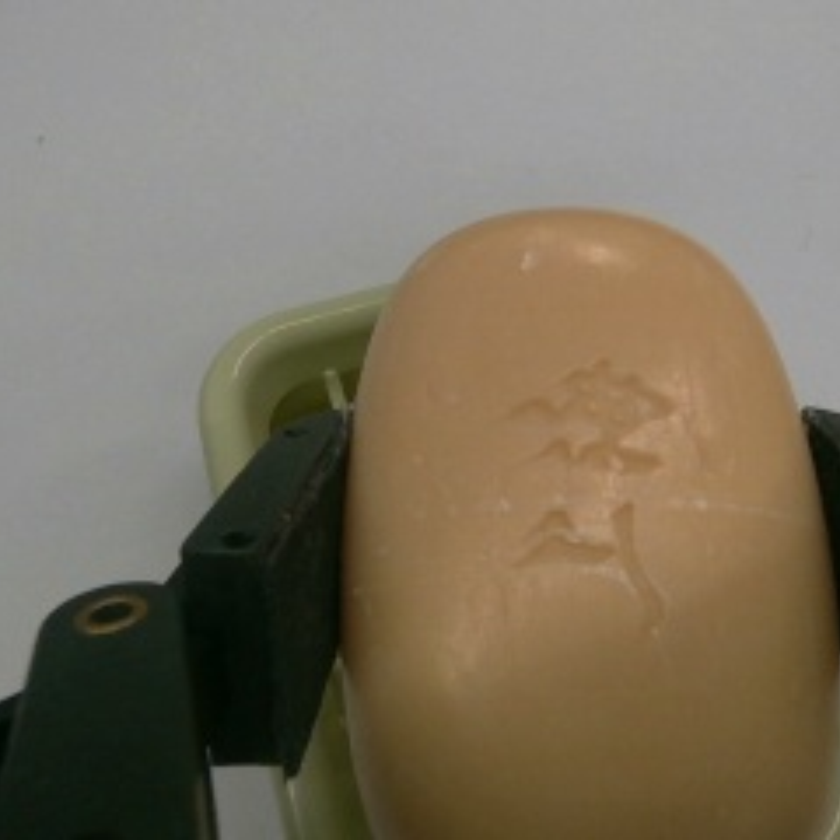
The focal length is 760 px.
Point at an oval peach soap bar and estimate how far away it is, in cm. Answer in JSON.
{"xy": [593, 607], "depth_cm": 7.0}
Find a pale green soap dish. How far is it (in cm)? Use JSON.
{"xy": [281, 372], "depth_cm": 14.6}
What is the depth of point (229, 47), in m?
0.232
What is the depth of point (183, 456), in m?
0.166
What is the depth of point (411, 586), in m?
0.074
